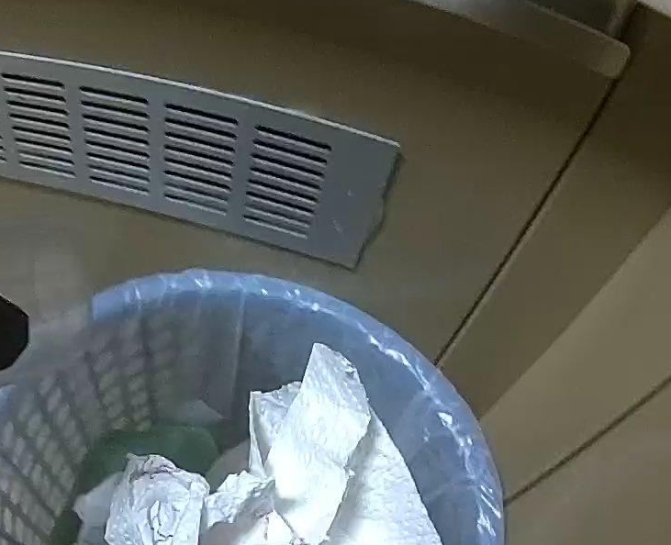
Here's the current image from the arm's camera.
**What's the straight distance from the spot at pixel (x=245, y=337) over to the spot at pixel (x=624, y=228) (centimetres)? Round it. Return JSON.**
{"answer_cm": 19}

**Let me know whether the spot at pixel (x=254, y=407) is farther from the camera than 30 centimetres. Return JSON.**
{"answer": false}

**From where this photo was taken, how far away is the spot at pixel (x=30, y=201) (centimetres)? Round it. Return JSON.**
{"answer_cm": 32}

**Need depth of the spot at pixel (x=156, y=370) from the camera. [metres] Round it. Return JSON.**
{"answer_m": 0.34}

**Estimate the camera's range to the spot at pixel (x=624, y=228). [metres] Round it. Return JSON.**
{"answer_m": 0.26}

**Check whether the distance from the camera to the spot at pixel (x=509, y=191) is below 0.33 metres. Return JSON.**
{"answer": true}

